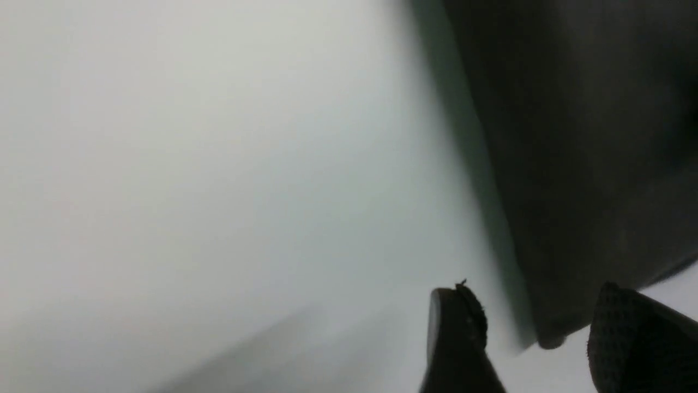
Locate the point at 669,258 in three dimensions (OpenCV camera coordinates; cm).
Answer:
(16.0, 2.8, 25.0)

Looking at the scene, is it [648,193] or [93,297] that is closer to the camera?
[93,297]

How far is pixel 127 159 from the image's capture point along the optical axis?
0.565 ft

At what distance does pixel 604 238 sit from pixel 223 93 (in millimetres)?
179

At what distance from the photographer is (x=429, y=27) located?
21.8 centimetres

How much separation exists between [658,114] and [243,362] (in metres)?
0.22

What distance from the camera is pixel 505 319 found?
238mm

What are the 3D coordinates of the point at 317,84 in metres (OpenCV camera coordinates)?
(-0.014, -0.047, 0.197)

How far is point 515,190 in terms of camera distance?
0.22 meters

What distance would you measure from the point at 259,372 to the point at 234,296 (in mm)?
32

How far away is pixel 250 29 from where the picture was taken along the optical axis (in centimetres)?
18.6

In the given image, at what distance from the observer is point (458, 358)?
8.8 cm

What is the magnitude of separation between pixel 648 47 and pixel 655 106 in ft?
0.09

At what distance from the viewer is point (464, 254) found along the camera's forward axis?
22.7 cm

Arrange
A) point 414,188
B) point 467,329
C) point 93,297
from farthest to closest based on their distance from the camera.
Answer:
point 414,188 > point 93,297 > point 467,329

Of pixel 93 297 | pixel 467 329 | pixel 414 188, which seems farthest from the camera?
pixel 414 188

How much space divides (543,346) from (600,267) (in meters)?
0.05

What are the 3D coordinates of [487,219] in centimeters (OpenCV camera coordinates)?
(6.3, 0.8, 23.2)

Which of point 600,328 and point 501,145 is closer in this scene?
point 600,328

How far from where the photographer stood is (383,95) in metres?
0.21

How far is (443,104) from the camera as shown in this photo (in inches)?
8.71

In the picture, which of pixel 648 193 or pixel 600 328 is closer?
pixel 600 328

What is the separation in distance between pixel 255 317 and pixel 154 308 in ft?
0.12
